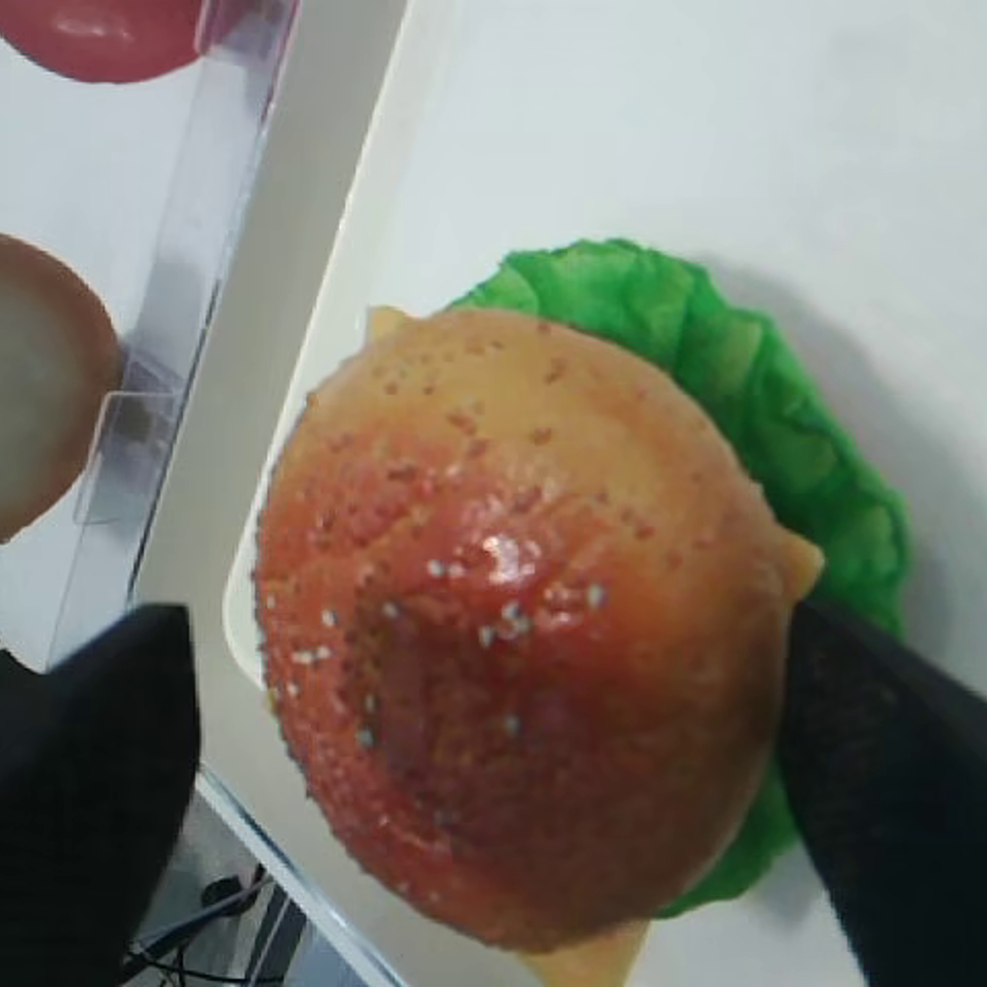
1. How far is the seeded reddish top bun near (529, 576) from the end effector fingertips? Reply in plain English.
The separation between the fingertips and the seeded reddish top bun near (529, 576) measures 0.5 inches.
